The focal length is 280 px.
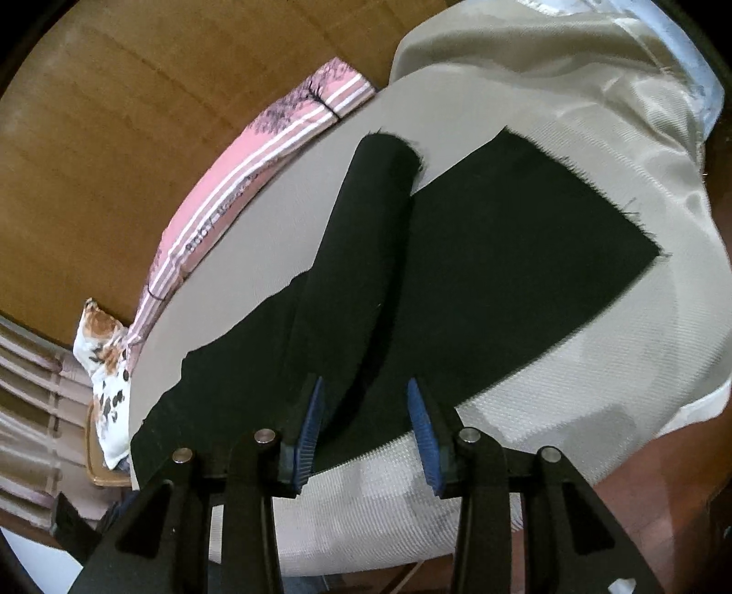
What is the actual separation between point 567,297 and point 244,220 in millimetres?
505

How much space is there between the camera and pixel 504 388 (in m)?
0.155

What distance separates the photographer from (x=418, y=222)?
9.45 inches

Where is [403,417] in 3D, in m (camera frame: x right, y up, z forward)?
(0.028, -0.075, 0.184)

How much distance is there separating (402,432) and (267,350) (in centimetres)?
17.6

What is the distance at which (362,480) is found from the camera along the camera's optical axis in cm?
18.1

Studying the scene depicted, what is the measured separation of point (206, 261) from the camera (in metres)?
0.523

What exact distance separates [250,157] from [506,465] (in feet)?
1.785

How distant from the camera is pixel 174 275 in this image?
0.540m

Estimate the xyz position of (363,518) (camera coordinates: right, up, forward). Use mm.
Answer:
(0, -154, 167)

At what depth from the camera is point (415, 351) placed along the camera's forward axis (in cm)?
19.9

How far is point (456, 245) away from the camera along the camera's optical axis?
0.210m

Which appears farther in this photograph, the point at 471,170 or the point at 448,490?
the point at 471,170

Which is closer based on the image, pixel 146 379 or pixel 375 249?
pixel 375 249

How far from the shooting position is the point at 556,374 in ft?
0.457

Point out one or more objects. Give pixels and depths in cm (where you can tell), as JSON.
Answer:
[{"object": "pants", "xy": [503, 255], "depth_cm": 18.4}, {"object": "floral cushion", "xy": [105, 365]}]

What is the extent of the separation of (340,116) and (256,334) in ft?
1.271

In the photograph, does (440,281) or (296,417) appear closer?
(296,417)
